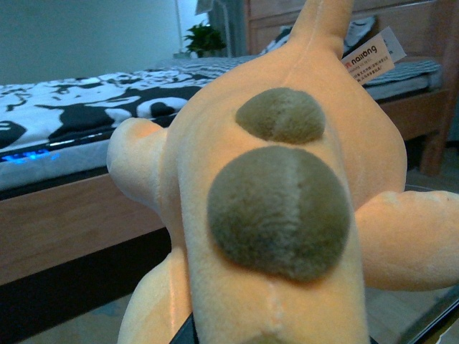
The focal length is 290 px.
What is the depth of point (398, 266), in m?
0.103
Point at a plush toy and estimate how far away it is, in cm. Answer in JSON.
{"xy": [273, 179], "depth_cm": 5.6}
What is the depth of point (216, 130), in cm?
7.2
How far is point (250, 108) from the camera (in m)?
0.069
